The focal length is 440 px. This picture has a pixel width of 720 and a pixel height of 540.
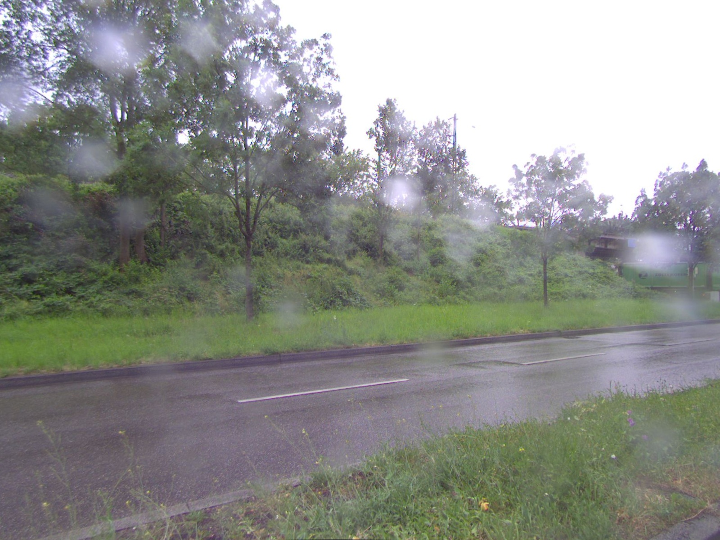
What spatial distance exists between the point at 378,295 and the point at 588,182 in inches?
421

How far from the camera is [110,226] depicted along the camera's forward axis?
19.1 m

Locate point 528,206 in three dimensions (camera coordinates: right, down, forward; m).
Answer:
(7.76, -2.81, 20.80)

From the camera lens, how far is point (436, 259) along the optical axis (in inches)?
1018

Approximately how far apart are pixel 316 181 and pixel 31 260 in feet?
36.2

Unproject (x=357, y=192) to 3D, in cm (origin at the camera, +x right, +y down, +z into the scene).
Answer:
(-35, -979, 5814)

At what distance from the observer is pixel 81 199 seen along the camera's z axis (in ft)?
63.6

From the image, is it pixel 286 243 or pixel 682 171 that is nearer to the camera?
pixel 286 243

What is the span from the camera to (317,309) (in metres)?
16.2

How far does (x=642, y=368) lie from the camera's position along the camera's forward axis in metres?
8.34

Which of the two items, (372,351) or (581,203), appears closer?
(372,351)

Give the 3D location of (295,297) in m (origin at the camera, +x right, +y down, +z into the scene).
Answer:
(-2.49, 1.02, 16.90)

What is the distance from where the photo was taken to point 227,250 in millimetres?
19591

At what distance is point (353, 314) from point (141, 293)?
24.4ft

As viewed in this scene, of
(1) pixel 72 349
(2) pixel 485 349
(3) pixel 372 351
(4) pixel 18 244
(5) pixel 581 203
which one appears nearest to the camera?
(1) pixel 72 349

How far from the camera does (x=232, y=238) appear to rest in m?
20.9

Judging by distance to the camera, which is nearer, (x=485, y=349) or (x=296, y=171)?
(x=296, y=171)

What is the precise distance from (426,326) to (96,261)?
1214 cm

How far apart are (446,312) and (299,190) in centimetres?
761

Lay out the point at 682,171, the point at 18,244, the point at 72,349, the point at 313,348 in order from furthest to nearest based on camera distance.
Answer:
the point at 682,171 → the point at 18,244 → the point at 313,348 → the point at 72,349

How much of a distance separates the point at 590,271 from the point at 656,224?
5.38 m

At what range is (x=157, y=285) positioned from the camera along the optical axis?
49.6 ft

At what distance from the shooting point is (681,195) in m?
30.9
